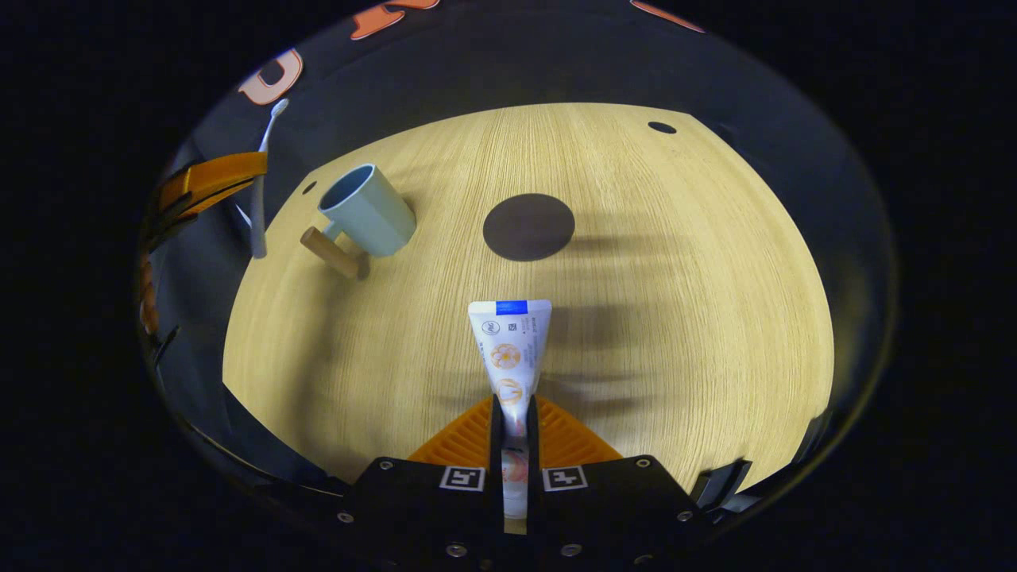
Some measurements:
Suppose a depth sensor's output is colored so far things are bright and near things are dark. Which of the cup or the white toothpaste tube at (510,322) shows up darker?
the white toothpaste tube
If a depth map placed the white toothpaste tube at the distance where the cup really is, would the mapped distance for the white toothpaste tube be too high or too low?
too high
If this image were a map with north pointing down, which of the white toothpaste tube or the cup would lie further north?
the white toothpaste tube
